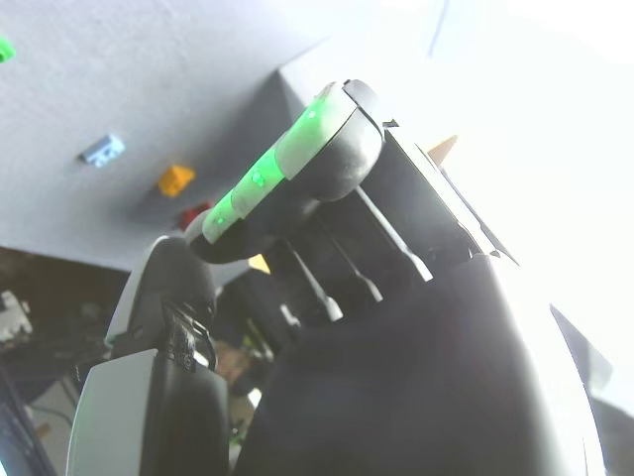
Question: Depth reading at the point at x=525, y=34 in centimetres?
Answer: The photo places the point at x=525, y=34 at a depth of 39.8 centimetres.

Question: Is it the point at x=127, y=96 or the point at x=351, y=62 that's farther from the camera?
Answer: Between the point at x=127, y=96 and the point at x=351, y=62, the one lying at greater depth is the point at x=351, y=62.

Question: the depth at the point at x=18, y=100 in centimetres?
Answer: The point at x=18, y=100 has a depth from the camera of 22.9 centimetres.

